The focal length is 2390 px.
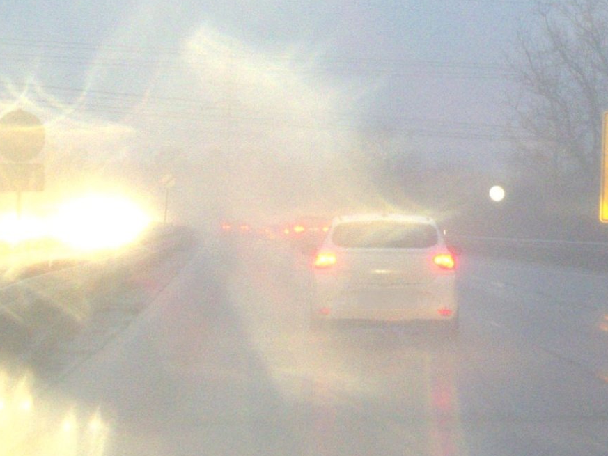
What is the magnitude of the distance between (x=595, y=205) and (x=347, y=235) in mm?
45536

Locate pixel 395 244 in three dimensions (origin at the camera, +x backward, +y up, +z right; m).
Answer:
(-26.07, -0.17, 1.00)

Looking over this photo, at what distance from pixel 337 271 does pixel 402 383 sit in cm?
141

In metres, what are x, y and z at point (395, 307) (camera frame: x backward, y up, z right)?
(-26.03, -0.86, 1.00)

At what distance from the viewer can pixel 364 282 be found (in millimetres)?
26069

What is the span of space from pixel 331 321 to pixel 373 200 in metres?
1.40

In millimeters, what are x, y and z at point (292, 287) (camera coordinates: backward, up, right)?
(-26149, -646, -128)

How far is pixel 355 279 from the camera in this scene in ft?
85.8

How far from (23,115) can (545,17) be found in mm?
38074

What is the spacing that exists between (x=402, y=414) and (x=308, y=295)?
1.66m

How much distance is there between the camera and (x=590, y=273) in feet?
233

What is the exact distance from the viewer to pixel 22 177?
34674mm

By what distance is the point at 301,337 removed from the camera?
85.3ft

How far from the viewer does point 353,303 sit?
26133 millimetres

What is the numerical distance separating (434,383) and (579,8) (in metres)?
45.8

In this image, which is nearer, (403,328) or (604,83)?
(403,328)

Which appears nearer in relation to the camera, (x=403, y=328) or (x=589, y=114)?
(x=403, y=328)

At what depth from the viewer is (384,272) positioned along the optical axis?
2608 cm

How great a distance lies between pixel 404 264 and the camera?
2612 centimetres

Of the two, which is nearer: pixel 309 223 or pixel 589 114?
pixel 309 223

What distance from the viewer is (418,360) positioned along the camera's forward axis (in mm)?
26100
